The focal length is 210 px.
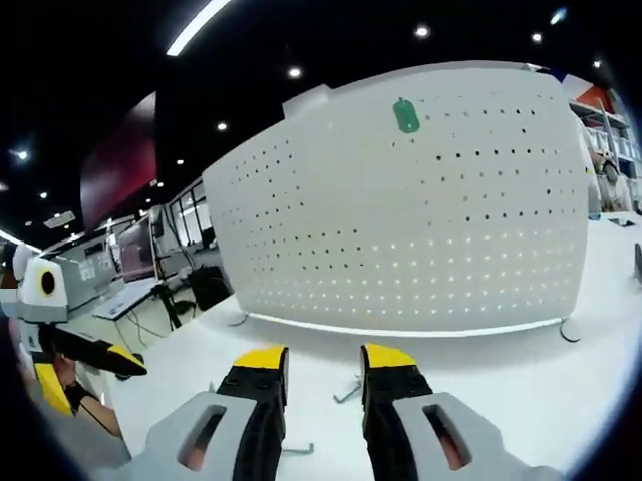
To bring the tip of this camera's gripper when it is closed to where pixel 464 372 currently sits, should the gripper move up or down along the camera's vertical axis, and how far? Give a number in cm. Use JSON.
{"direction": "down", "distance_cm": 10.2}

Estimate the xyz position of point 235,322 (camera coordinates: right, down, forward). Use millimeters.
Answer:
(-219, 185, 470)

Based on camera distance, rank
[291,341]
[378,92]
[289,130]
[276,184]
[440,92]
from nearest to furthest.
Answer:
[440,92] → [378,92] → [289,130] → [276,184] → [291,341]

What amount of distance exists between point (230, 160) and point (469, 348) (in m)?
0.522

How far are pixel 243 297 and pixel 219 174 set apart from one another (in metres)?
0.290

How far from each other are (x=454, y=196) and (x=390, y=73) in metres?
2.980

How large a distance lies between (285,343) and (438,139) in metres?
0.400

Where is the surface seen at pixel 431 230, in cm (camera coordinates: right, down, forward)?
(13.5, -2.1, 24.0)

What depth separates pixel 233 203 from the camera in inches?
15.57

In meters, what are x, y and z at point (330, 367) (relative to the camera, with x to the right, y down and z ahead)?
(0.010, 0.176, 0.277)

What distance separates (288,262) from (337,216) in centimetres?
12.9

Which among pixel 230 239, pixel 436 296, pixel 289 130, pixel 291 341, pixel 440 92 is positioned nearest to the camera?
pixel 440 92

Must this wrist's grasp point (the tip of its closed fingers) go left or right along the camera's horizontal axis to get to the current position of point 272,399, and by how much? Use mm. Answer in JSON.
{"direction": "left", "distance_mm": 29}

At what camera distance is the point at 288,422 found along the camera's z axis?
0.613ft

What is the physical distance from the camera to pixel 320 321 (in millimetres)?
377

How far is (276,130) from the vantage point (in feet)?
0.977

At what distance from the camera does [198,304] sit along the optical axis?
2.446 meters

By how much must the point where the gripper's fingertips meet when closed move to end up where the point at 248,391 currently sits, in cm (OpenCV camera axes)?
(-3.8, -0.5, -6.9)

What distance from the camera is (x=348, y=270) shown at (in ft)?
1.036

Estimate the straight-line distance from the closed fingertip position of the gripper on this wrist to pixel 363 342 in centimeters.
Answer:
22.1

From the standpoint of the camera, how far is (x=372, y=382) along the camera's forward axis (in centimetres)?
6.9

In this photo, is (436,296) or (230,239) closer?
(436,296)

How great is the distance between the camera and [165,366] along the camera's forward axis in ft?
0.986

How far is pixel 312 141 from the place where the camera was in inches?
10.91

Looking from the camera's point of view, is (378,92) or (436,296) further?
(436,296)

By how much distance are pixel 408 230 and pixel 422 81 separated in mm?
199

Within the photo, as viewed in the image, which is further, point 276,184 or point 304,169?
point 276,184
